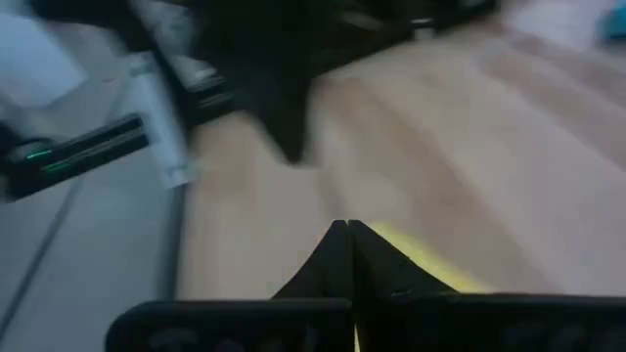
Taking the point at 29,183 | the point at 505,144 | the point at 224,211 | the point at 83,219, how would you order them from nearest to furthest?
1. the point at 505,144
2. the point at 224,211
3. the point at 83,219
4. the point at 29,183

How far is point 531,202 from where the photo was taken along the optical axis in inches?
8.31

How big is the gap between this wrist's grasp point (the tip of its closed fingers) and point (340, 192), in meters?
0.160

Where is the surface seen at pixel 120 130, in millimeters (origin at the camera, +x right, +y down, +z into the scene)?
(-265, -65, 435)

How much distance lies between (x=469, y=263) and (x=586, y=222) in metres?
0.075

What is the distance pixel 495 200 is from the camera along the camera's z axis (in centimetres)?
22.0

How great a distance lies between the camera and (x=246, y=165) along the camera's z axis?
332 mm

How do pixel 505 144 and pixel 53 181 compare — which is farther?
pixel 53 181

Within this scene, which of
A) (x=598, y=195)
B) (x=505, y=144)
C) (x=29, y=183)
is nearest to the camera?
(x=598, y=195)

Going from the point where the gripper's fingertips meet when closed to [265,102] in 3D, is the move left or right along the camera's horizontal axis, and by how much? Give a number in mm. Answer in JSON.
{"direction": "left", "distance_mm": 34}

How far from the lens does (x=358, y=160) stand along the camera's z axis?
0.944 feet

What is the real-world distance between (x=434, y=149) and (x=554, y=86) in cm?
12.5

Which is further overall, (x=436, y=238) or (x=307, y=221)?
(x=307, y=221)

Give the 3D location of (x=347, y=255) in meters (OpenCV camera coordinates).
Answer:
(0.008, 0.019, 0.077)

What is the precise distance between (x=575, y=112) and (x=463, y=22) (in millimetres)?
211

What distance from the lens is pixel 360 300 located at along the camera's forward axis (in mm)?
82

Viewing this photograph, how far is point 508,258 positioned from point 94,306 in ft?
1.027

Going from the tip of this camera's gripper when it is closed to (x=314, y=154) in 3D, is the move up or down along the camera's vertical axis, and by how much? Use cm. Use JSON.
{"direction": "up", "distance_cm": 4.0}

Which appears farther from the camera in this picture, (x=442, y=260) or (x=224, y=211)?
(x=224, y=211)

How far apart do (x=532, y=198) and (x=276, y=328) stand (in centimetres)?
23.4

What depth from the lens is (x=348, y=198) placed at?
0.260 m

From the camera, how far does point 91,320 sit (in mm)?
252

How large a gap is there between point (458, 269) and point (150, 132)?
0.403 metres

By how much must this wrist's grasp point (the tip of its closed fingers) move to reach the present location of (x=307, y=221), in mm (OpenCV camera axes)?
(-15, 17, 148)

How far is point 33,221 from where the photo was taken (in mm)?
379

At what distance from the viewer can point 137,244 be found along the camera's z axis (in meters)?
0.297

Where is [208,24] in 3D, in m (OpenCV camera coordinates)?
(-0.047, -0.069, 0.142)
